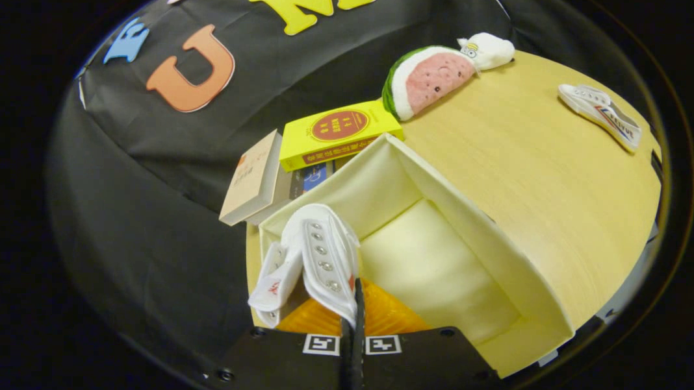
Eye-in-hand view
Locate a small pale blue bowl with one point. Can't see any small pale blue bowl
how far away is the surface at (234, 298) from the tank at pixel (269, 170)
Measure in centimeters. Can't see any tank
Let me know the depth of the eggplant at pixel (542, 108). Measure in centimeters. Not visible
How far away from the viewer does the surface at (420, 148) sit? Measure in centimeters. 39.0
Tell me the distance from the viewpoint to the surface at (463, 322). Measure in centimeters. 16.6
